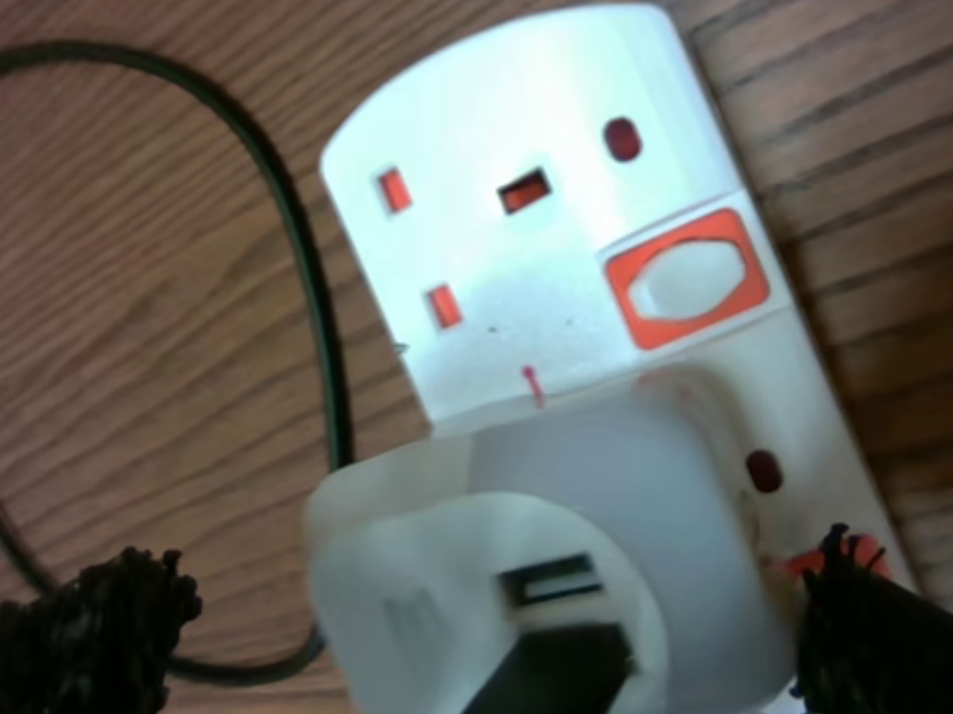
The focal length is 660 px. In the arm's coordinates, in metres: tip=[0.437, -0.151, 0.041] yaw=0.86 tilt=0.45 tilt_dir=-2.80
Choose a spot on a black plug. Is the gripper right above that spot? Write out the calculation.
Black plug: pixel (565, 660)
Where the gripper would land: (494, 590)
Offset right in the picture ≈ 0.016 m
Offset up in the picture ≈ 0.004 m
Picture right, in the arm's axes = (cos(yaw), sin(yaw)) = (cos(0.86), sin(0.86)) = (0.652, 0.758)
Picture up, in the arm's axes = (-sin(yaw), cos(yaw)) = (-0.758, 0.652)
Move = offset right × picture right + offset up × picture up = 0.016 × (0.652, 0.758) + 0.004 × (-0.758, 0.652) = (0.007, 0.015) m
New position = tip + move = (0.437, -0.151) + (0.007, 0.015) = (0.444, -0.136) m
Length of the move = √(0.007² + 0.015²) = 0.017 m
Lined up (within 0.02 m)? 0.017 < 0.02, so yes
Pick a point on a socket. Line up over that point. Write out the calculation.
Socket: pixel (542, 212)
Where the gripper would land: (494, 590)
Offset right in the picture ≈ -0.001 m
Offset up in the picture ≈ 0.053 m
Picture right, in the arm's axes = (cos(yaw), sin(yaw)) = (cos(0.86), sin(0.86)) = (0.652, 0.758)
Picture up, in the arm's axes = (-sin(yaw), cos(yaw)) = (-0.758, 0.652)
Move = offset right × picture right + offset up × picture up = -0.001 × (0.652, 0.758) + 0.053 × (-0.758, 0.652) = (-0.041, 0.034) m
New position = tip + move = (0.437, -0.151) + (-0.041, 0.034) = (0.396, -0.117) m
Length of the move = √((-0.041)² + 0.034²) = 0.053 m
Already lined up (within 0.02 m)? 0.053 ≥ 0.02, so no
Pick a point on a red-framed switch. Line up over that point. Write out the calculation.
Red-framed switch: pixel (679, 281)
Where the gripper would land: (494, 590)
Offset right in the picture ≈ 0.020 m
Offset up in the picture ≈ 0.044 m
Picture right, in the arm's axes = (cos(yaw), sin(yaw)) = (cos(0.86), sin(0.86)) = (0.652, 0.758)
Picture up, in the arm's axes = (-sin(yaw), cos(yaw)) = (-0.758, 0.652)
Move = offset right × picture right + offset up × picture up = 0.020 × (0.652, 0.758) + 0.044 × (-0.758, 0.652) = (-0.020, 0.044) m
New position = tip + move = (0.437, -0.151) + (-0.020, 0.044) = (0.417, -0.107) m
Length of the move = √((-0.020)² + 0.044²) = 0.048 m
Already lined up (within 0.02 m)? 0.048 ≥ 0.02, so no
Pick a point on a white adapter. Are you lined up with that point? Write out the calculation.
White adapter: pixel (522, 523)
Where the gripper would land: (494, 590)
Offset right in the picture ≈ 0.008 m
Offset up in the picture ≈ 0.017 m
Picture right, in the arm's axes = (cos(yaw), sin(yaw)) = (cos(0.86), sin(0.86)) = (0.652, 0.758)
Picture up, in the arm's axes = (-sin(yaw), cos(yaw)) = (-0.758, 0.652)
Move = offset right × picture right + offset up × picture up = 0.008 × (0.652, 0.758) + 0.017 × (-0.758, 0.652) = (-0.008, 0.017) m
New position = tip + move = (0.437, -0.151) + (-0.008, 0.017) = (0.429, -0.134) m
Length of the move = √((-0.008)² + 0.017²) = 0.019 m
Lined up (within 0.02 m)? 0.019 < 0.02, so yes
